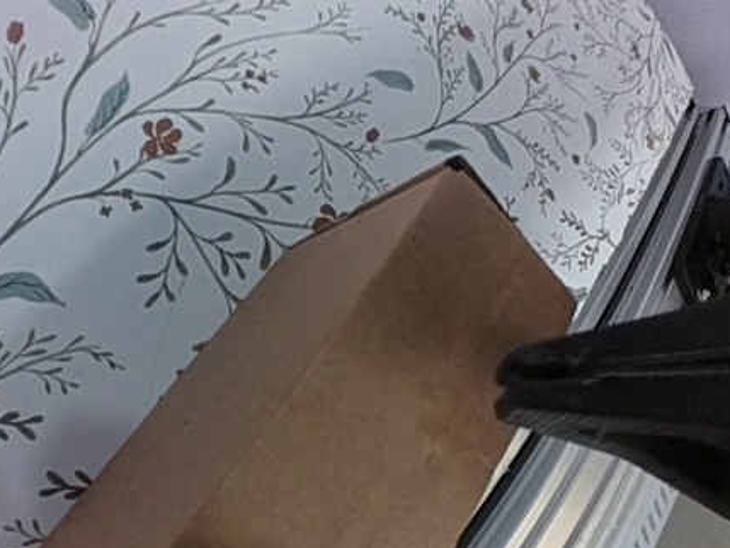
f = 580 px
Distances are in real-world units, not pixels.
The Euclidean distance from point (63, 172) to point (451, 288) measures 12.8 cm.
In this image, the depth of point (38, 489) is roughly 14.5 cm.
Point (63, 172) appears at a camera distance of 16.8 cm.
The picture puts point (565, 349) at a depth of 8.9 cm.
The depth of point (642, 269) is 36.6 cm.
